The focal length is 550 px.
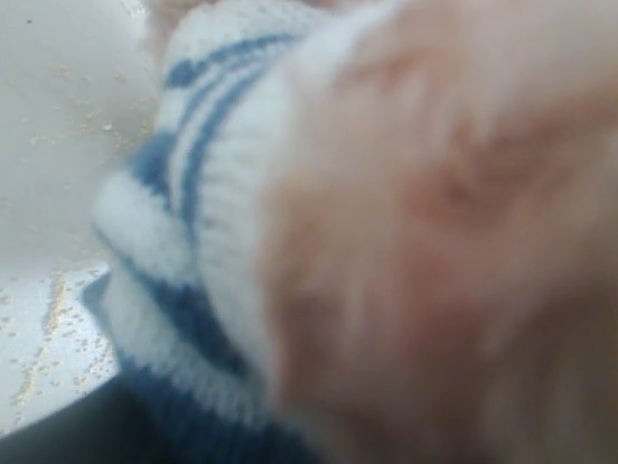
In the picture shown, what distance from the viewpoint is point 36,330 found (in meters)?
0.22

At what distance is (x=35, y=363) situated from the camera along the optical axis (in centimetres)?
22.2

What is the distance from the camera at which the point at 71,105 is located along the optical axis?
0.22m

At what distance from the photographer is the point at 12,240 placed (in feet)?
0.67

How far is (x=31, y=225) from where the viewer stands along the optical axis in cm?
21.1

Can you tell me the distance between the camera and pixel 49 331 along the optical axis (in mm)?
228

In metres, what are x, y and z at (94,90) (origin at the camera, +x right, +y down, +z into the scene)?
(-0.092, -0.061, 0.233)

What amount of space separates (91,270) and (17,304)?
0.04 meters

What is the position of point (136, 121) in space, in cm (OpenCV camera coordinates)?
(-8.3, -5.3, 26.1)

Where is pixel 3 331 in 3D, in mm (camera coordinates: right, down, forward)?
(-113, 36, 206)

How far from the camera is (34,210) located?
21.1 cm

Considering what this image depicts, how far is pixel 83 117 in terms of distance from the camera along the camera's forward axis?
0.751 feet

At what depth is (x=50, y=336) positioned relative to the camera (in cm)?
22.8

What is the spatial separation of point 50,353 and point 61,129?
0.300 feet
